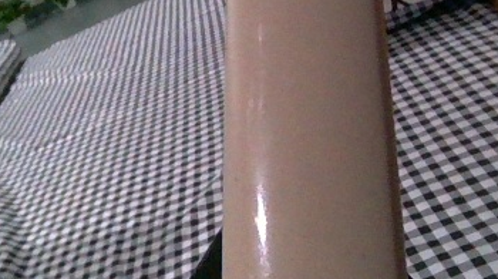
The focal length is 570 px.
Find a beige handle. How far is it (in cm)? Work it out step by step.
Position in the image: (308, 51)
Edges: (225, 110), (390, 105)
Size in the image = sqrt((390 - 225)^2 + (110 - 105)^2) = 165 px
Real size: about 2.3 cm
Distance = focal length * real size / size in the image = 570 * 2.3 / 165 = 7.9 cm
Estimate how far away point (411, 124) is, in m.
0.67
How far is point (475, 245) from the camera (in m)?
0.49
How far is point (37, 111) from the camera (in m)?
1.28
